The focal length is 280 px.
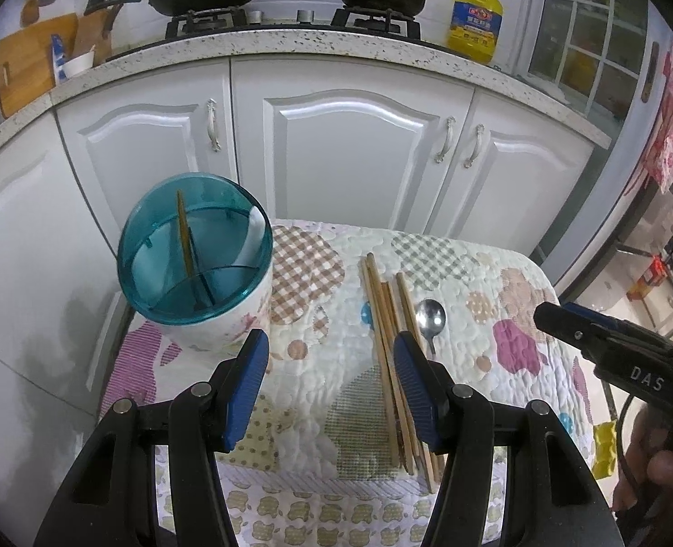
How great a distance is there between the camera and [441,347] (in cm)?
28.4

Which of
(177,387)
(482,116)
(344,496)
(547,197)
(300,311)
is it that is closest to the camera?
(344,496)

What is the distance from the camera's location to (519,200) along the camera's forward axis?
2.002 ft

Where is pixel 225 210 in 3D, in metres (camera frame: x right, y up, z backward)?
(-0.094, 0.053, -0.219)

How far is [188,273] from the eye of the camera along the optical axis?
0.214 meters

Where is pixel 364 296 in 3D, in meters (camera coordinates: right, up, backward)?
(0.032, -0.026, -0.318)

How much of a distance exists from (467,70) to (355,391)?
515mm

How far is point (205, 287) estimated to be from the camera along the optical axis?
0.195m

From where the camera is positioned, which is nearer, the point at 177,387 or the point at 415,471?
the point at 415,471

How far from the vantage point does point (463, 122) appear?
1.488ft

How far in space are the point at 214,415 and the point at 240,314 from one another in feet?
0.361

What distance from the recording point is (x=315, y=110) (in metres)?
0.435

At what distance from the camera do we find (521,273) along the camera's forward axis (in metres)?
0.373

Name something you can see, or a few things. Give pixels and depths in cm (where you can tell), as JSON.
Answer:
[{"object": "oil bottle", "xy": [474, 20]}, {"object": "patchwork quilt cover", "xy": [492, 292], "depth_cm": 34.1}, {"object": "metal spoon", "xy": [431, 319], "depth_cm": 28.7}, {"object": "teal divided lid", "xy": [195, 265], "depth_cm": 21.9}]

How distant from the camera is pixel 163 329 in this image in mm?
156

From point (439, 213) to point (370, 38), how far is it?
43.8cm

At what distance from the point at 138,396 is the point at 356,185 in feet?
1.751

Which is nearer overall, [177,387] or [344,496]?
[344,496]
